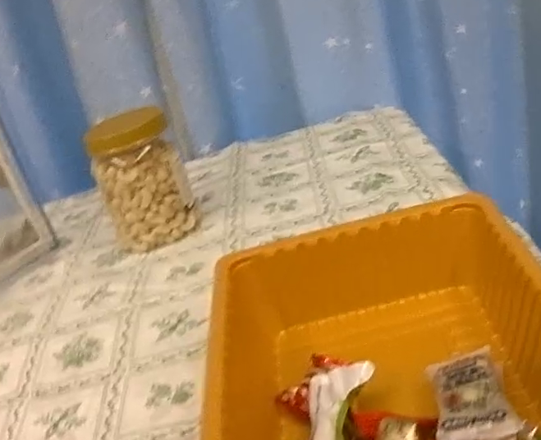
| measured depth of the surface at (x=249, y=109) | 0.990 m. |
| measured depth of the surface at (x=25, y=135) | 0.967 m. |
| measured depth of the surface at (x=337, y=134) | 0.846 m. |
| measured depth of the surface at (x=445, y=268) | 0.463 m. |
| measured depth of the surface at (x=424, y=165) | 0.675 m. |
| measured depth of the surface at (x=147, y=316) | 0.554 m. |
